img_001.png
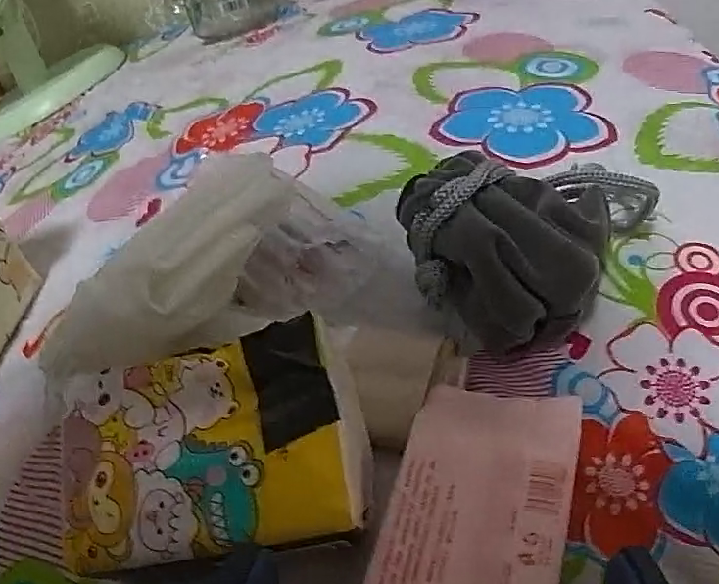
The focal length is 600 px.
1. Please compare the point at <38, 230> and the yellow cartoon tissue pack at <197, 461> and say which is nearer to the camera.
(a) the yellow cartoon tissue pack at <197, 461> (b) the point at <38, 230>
a
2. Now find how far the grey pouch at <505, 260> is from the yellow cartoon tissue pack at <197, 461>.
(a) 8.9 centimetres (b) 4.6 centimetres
a
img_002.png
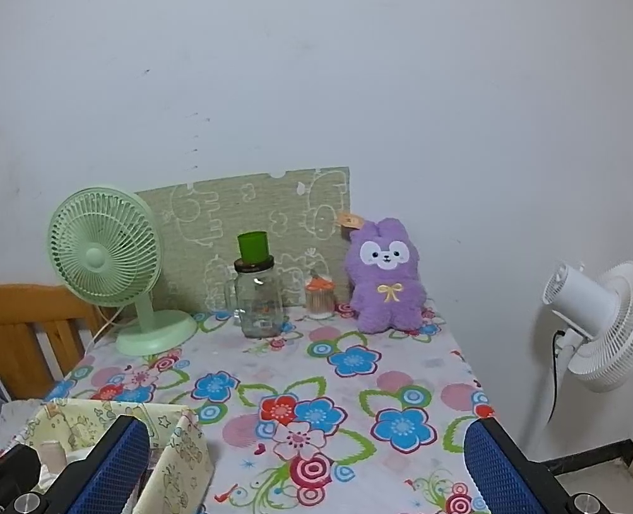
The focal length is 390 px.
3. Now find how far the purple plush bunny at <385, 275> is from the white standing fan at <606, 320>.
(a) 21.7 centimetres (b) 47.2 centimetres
b
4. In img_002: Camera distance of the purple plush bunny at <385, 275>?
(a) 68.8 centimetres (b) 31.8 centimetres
a
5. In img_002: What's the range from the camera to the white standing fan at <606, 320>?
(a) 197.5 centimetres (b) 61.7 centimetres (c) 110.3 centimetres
b
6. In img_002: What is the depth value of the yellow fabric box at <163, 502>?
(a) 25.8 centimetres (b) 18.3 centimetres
a
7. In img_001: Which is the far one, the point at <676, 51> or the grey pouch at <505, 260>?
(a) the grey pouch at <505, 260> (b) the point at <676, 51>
b
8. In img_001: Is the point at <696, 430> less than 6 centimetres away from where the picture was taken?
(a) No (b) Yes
a
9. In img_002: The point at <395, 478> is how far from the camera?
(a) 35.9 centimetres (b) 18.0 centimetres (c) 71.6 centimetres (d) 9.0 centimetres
a
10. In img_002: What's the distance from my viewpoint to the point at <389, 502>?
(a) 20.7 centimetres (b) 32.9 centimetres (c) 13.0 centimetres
b
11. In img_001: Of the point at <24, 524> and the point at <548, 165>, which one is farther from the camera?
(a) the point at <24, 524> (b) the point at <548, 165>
b
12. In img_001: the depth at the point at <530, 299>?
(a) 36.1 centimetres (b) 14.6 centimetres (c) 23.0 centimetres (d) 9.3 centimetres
b
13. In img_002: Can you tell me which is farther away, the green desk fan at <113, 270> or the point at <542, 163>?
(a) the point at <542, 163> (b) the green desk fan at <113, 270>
a
